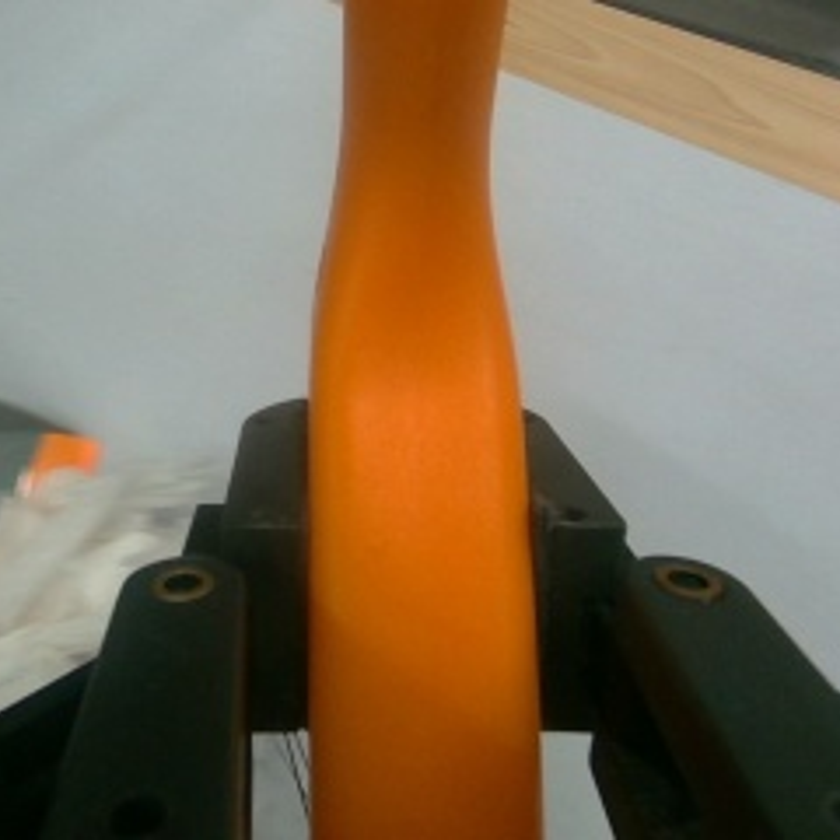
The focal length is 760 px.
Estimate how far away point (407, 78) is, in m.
0.087
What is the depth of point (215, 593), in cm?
7.1
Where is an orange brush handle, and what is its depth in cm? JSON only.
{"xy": [421, 712], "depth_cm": 7.2}
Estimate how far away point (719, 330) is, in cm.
24.0
